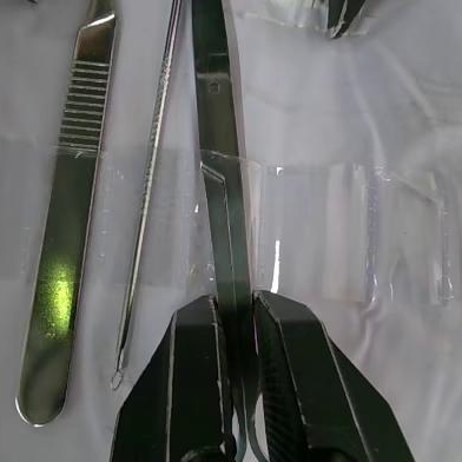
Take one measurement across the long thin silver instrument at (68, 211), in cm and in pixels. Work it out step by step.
Real size ≈ 1.1 cm
Endpoints: (48, 208), (90, 215)
Size in pixels = √((90 - 48)² + (215 - 208)²) = 43 px
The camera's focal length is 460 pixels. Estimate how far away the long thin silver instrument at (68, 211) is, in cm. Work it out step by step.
Distance from the camera = focal length × real size / size in pixels = 460 × 1.1 / 43 = 11.8 cm
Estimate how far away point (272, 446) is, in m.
0.07
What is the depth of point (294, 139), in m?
0.13
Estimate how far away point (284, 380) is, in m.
0.07
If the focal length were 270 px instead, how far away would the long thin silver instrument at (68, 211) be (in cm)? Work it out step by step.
Distance from the camera = focal length × real size / size in pixels = 270 × 1.1 / 43 = 6.9 cm
